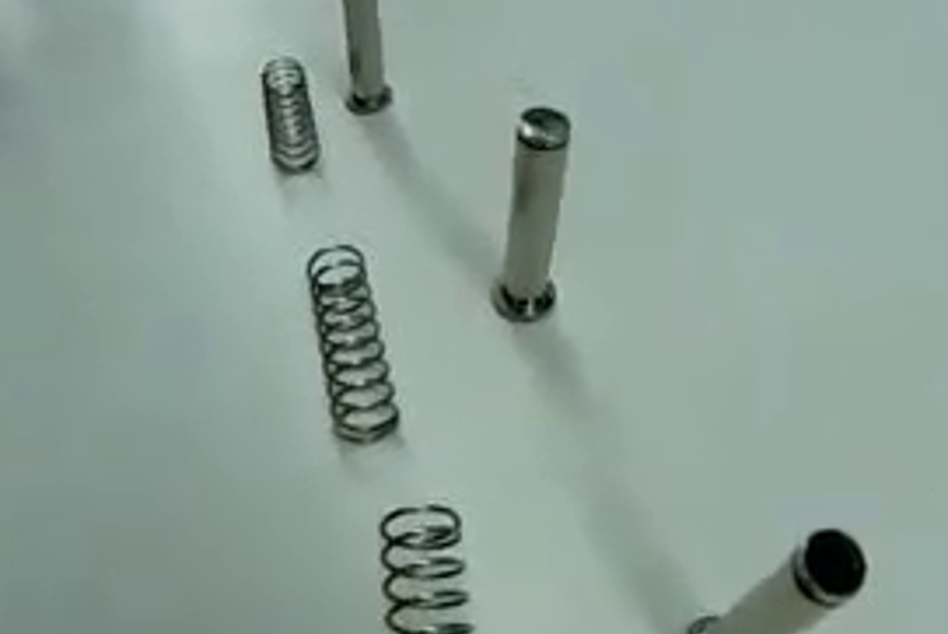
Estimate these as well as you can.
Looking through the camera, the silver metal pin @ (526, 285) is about 18.4 centimeters away.
